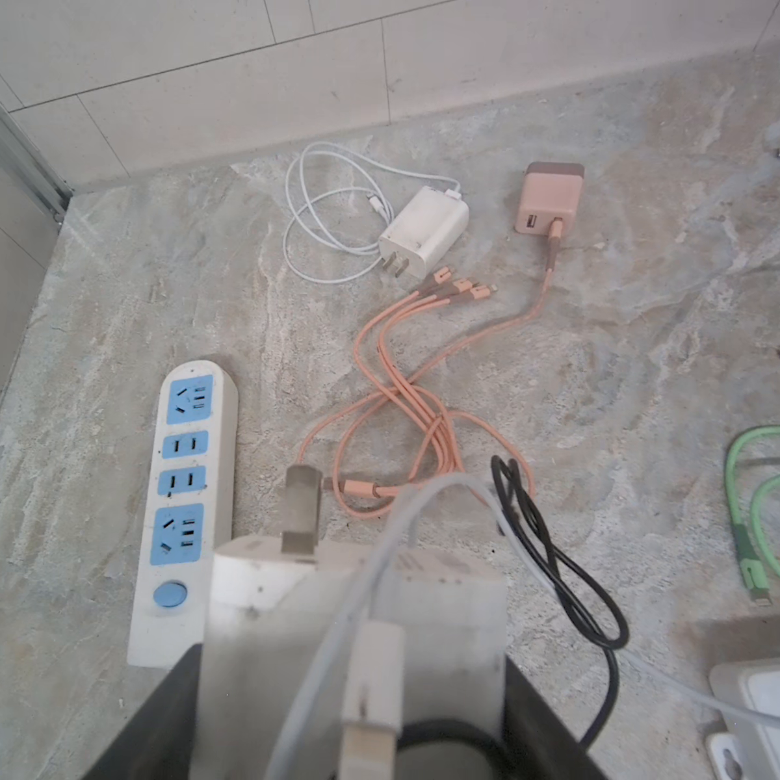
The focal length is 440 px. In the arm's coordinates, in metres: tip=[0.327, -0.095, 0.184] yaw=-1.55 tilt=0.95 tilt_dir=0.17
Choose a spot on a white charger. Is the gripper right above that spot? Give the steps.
White charger: pixel (264, 586)
Spot straight below the gripper: (336, 666)
Error right in the picture: about -0.006 m
Error up in the picture: about 0.012 m
Picture right, in the arm's axes = (cos(yaw), sin(yaw)) = (cos(-1.55), sin(-1.55)) = (0.021, -1.000)
Picture up, in the arm's axes = (-sin(yaw), cos(yaw)) = (1.000, 0.021)
Move = error right * picture right + error up * picture up = -0.006 * (0.021, -1.000) + 0.012 * (1.000, 0.021) = (0.012, 0.006) m
Target = tip + move = (0.327, -0.095) + (0.012, 0.006) = (0.339, -0.089) m
Length of the move = sqrt(0.012^2 + 0.006^2) = 0.013 m
Lined up (within 0.02 m)? 0.013 < 0.02, so yes
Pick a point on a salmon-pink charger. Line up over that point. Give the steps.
Salmon-pink charger: pixel (550, 199)
Spot straight below the gripper: (336, 666)
Error right in the picture: about 0.136 m
Error up in the picture: about 0.284 m
Picture right, in the arm's axes = (cos(yaw), sin(yaw)) = (cos(-1.55), sin(-1.55)) = (0.021, -1.000)
Picture up, in the arm's axes = (-sin(yaw), cos(yaw)) = (1.000, 0.021)
Move = error right * picture right + error up * picture up = 0.136 * (0.021, -1.000) + 0.284 * (1.000, 0.021) = (0.287, -0.130) m
Target = tip + move = (0.327, -0.095) + (0.287, -0.130) = (0.614, -0.225) m
Length of the move = sqrt(0.287^2 + (-0.130)^2) = 0.315 m
Lined up to begin with (within 0.02 m)? 0.315 >= 0.02, so no
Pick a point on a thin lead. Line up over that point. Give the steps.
Thin lead: pixel (615, 674)
Spot straight below the gripper: (336, 666)
Error right in the picture: about 0.113 m
Error up in the picture: about -0.007 m
Picture right, in the arm's axes = (cos(yaw), sin(yaw)) = (cos(-1.55), sin(-1.55)) = (0.021, -1.000)
Picture up, in the arm's axes = (-sin(yaw), cos(yaw)) = (1.000, 0.021)
Move = error right * picture right + error up * picture up = 0.113 * (0.021, -1.000) + (-0.007) * (1.000, 0.021) = (-0.005, -0.113) m
Target = tip + move = (0.327, -0.095) + (-0.005, -0.113) = (0.322, -0.208) m
Length of the move = sqrt((-0.005)^2 + (-0.113)^2) = 0.113 m
Lined up to begin with (within 0.02 m)? 0.113 >= 0.02, so no
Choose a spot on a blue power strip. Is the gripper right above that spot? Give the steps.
Blue power strip: pixel (147, 628)
Spot straight below the gripper: (336, 666)
Error right in the picture: about -0.143 m
Error up in the picture: about 0.015 m
Picture right, in the arm's axes = (cos(yaw), sin(yaw)) = (cos(-1.55), sin(-1.55)) = (0.021, -1.000)
Picture up, in the arm's axes = (-sin(yaw), cos(yaw)) = (1.000, 0.021)
Move = error right * picture right + error up * picture up = -0.143 * (0.021, -1.000) + 0.015 * (1.000, 0.021) = (0.012, 0.143) m
Target = tip + move = (0.327, -0.095) + (0.012, 0.143) = (0.339, 0.048) m
Length of the move = sqrt(0.012^2 + 0.143^2) = 0.144 m
Lined up (within 0.02 m)? 0.144 >= 0.02, so no
